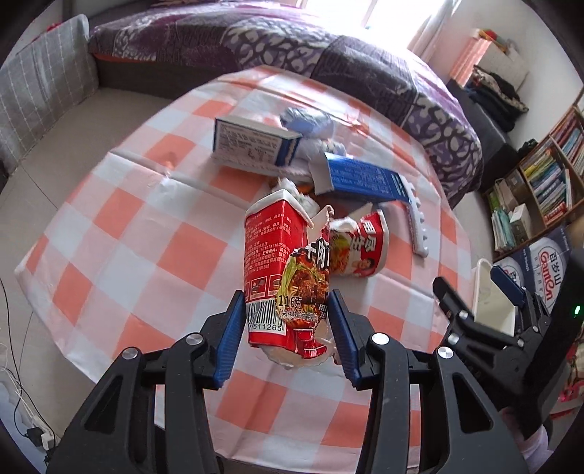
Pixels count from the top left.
lens-to-point (421, 376) distance	6 cm
straight-line distance point (216, 234) to point (365, 197)	18 cm
point (326, 401) → point (367, 362) length	16 cm
camera range to point (326, 401)	18 cm
point (365, 197) depth (from camera)	26 cm
point (433, 220) to point (421, 376) dist	33 cm
